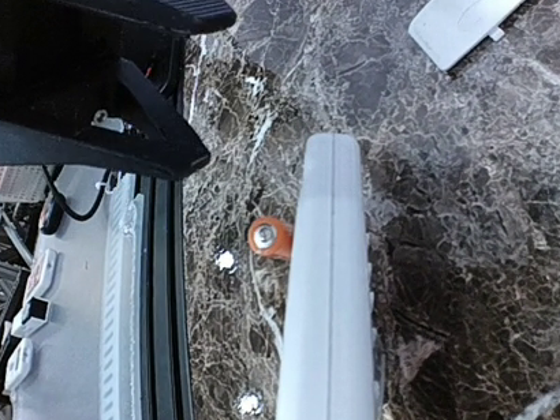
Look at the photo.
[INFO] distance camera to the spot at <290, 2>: 28.8 centimeters
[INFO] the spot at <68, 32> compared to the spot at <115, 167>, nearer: the spot at <115, 167>
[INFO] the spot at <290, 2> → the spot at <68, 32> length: 17.9 centimeters
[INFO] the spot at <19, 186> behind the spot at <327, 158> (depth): 76.7 centimeters
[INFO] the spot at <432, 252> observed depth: 13.9 centimeters
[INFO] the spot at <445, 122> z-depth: 15.1 centimeters
